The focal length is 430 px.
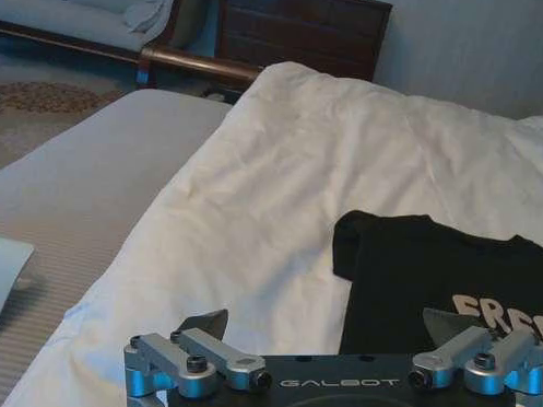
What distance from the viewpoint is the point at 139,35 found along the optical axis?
293.1cm

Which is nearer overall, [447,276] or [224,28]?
[447,276]

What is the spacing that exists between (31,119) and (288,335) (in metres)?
2.435

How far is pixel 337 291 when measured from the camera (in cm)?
53.3

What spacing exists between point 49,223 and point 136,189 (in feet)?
0.717

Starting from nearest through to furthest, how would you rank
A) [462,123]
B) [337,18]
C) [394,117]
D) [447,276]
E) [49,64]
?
[447,276]
[394,117]
[462,123]
[337,18]
[49,64]

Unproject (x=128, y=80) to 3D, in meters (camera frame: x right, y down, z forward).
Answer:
(-1.060, -0.914, 3.324)

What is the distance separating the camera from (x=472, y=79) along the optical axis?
343.4cm

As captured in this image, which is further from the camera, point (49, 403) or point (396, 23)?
point (396, 23)

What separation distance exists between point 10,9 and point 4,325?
10.065ft

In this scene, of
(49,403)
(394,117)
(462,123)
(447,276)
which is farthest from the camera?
(462,123)

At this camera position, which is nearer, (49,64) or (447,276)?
(447,276)

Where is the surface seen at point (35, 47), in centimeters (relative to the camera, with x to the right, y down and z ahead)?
(-189.0, -125.0, 363.7)

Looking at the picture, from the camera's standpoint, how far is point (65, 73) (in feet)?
10.478

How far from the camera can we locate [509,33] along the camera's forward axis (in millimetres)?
3252

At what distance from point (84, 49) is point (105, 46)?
0.498 feet

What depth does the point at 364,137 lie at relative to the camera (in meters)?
1.044

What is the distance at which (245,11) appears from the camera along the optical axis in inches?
118.17

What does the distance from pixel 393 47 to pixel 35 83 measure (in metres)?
2.593

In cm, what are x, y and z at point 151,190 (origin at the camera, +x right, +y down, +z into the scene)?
(-27.9, -2.8, 103.1)

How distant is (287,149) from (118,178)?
0.435 m

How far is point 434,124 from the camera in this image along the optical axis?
1.306m

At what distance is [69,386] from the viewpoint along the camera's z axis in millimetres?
353
